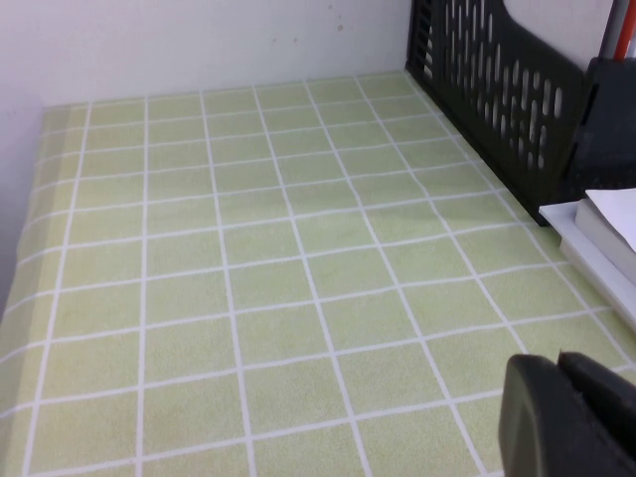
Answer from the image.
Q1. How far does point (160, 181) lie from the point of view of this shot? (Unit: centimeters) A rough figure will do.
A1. 45 centimeters.

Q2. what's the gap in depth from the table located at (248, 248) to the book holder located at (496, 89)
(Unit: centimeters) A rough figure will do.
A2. 6 centimeters.

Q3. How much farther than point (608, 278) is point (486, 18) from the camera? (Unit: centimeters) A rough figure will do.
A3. 10 centimeters.

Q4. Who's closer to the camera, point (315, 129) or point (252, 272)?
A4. Point (252, 272).

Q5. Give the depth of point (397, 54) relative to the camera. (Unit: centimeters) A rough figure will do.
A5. 60 centimeters.

